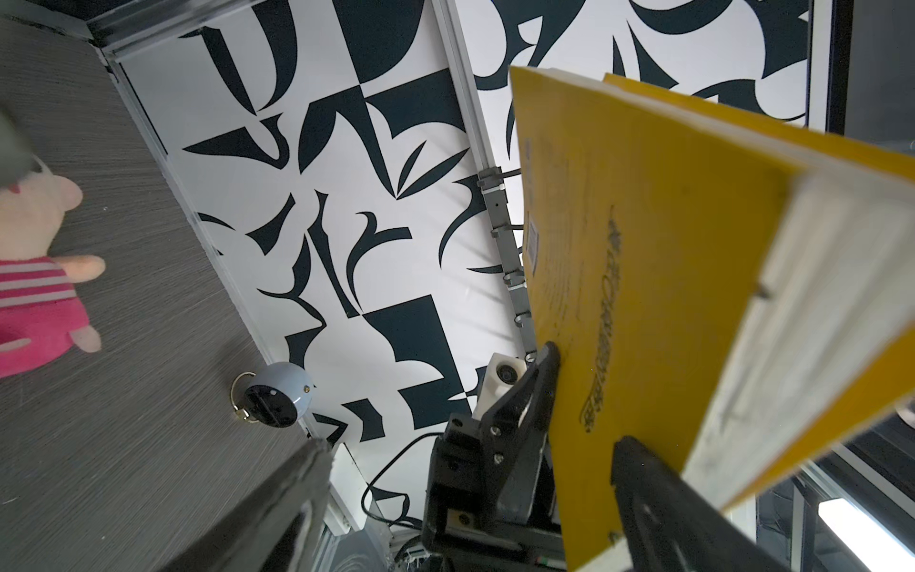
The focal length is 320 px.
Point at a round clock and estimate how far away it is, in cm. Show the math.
Pixel: (277, 401)
Edge pixels: (232, 385), (310, 400)
Size in pixels = √((310 − 232)² + (400 − 385)²) = 79 px
True size ≈ 12.3 cm
Distance = focal length × true size / size in pixels = 320 × 12.3 / 79 = 49.8 cm
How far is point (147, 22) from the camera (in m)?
0.435
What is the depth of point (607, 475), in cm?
10.0
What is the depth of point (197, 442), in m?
0.402
